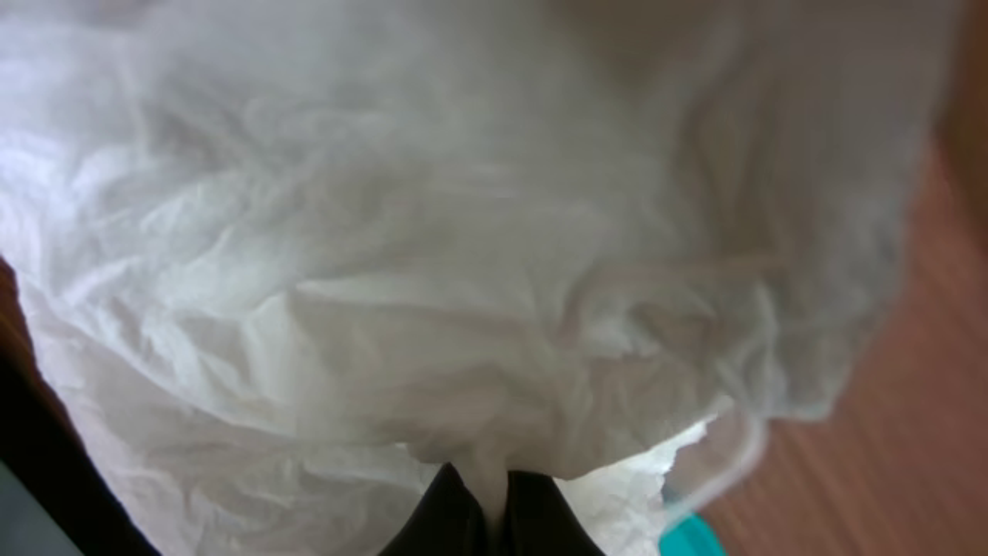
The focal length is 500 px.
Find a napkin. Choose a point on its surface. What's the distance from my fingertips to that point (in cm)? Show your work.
Where the fingertips would meet: pixel (491, 457), depth ≈ 9.5 cm
Napkin: pixel (462, 264), depth ≈ 24.9 cm
Forward = object depth - fingertip depth = 24.9 - 9.5 = 15.4 cm
Right of the fingertips ≈ -1.6 cm
Down from the fingertips ≈ -4.1 cm
Total distance = √(forward² + right² + down²) = √(15.4² + (-1.6)² + (-4.1)²) = 16.0 cm
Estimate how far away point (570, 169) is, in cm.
26.7
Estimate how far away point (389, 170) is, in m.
0.24
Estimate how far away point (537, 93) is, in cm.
25.7
